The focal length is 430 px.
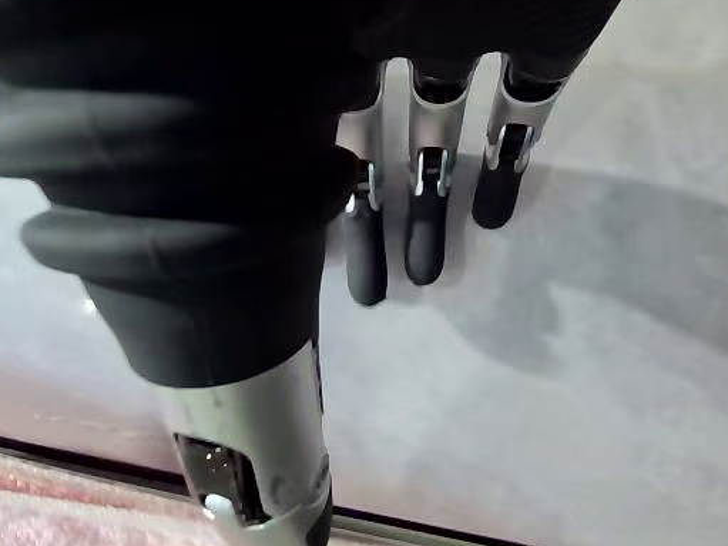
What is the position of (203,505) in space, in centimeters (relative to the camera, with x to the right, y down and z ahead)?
(-3.0, 4.3, 8.0)

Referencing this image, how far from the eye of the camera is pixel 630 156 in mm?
149

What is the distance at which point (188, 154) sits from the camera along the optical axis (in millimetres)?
46

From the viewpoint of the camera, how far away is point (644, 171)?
151mm

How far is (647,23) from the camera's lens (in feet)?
0.434

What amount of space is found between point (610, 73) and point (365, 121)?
0.082m

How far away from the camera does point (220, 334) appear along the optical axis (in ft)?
0.191

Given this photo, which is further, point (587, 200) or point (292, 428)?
point (587, 200)

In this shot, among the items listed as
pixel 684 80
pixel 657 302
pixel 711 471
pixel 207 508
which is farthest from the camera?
pixel 711 471

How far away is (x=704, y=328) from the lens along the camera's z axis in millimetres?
177

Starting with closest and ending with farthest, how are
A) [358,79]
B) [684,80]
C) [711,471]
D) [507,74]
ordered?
[358,79], [507,74], [684,80], [711,471]

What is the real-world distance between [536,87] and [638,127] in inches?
2.45

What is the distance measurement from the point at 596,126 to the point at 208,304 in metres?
0.144

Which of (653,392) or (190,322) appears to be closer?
(190,322)

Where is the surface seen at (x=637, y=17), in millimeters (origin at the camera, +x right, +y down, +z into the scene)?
(85, -79, 132)

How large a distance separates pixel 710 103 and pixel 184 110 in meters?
0.171

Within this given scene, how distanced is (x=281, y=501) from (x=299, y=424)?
1.6 centimetres

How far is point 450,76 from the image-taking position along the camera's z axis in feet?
0.350

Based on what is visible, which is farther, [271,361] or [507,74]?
[507,74]

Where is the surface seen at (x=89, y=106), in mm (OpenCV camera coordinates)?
(-28, -17, 43)

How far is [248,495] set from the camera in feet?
0.246

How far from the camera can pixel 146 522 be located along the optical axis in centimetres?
17.3

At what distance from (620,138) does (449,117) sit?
0.068 metres
